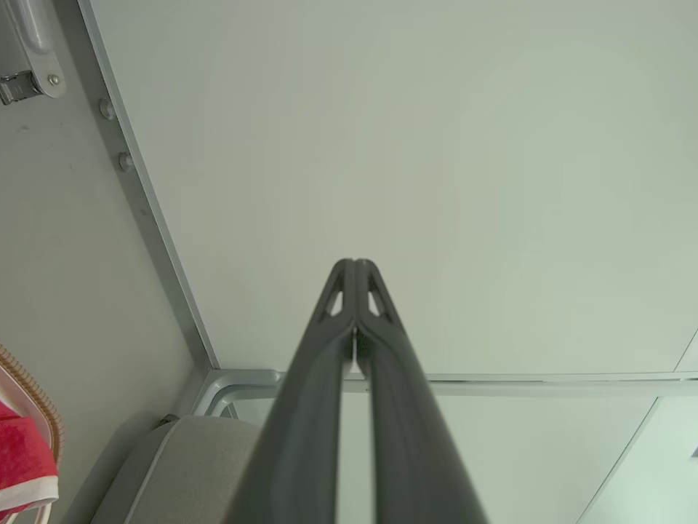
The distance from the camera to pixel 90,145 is 609 mm.
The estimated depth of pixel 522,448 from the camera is 1025 mm.
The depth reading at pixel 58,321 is 550 mm.
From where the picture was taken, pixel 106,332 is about 650 mm away.
